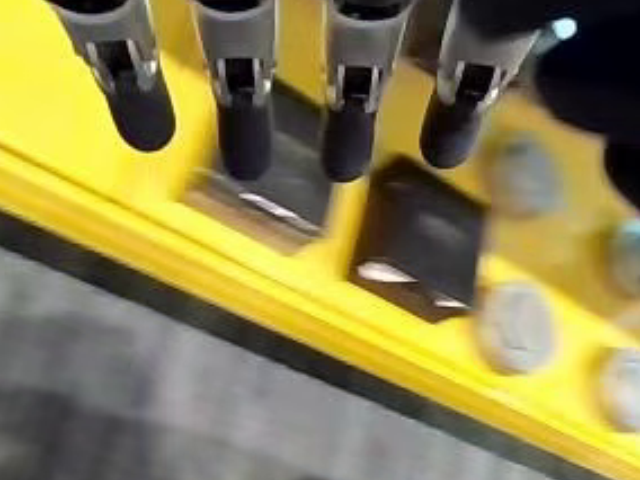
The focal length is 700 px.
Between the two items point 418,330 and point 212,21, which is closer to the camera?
point 212,21

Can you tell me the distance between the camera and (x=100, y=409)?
598mm

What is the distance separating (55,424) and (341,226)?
292 mm

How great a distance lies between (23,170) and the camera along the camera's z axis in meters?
0.439

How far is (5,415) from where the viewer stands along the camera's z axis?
1.819 feet

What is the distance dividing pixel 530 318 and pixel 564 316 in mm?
55

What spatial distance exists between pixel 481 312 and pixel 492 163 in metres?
0.143

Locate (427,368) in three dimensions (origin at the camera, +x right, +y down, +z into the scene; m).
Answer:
(0.086, 0.104, 0.565)

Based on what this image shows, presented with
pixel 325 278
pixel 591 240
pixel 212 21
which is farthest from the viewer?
pixel 591 240

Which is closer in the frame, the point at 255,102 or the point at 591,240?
the point at 255,102

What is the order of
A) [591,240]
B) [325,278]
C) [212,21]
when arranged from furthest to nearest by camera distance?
[591,240]
[325,278]
[212,21]

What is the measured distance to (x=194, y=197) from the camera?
488 millimetres

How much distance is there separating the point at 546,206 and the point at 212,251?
1.124ft

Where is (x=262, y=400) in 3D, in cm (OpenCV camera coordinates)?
(-5.7, 16.0, 68.8)

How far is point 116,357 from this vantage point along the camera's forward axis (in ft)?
2.037

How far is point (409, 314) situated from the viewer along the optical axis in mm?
566

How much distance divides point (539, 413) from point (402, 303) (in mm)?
168

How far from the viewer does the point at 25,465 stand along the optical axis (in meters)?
0.550

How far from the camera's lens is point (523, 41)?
0.112 m

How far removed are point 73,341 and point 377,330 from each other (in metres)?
0.268

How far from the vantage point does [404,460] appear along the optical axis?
0.763 meters

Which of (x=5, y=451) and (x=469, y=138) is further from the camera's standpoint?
(x=5, y=451)

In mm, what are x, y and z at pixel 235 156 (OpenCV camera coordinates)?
(-24, -23, 197)
